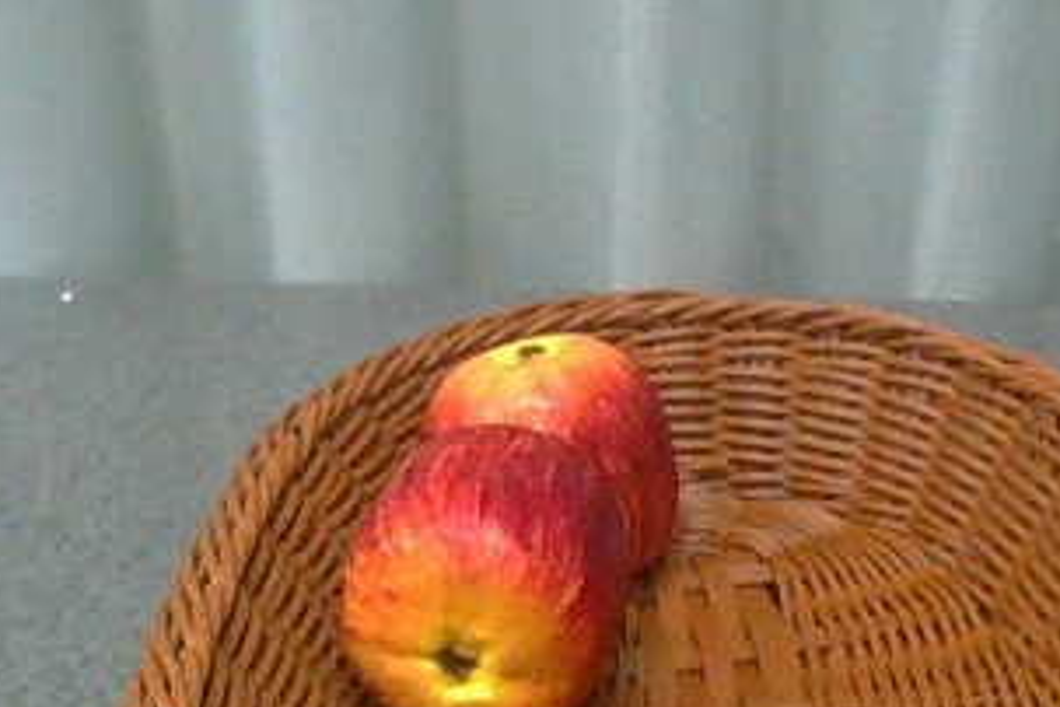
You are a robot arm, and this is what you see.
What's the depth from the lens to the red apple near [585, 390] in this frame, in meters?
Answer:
0.361
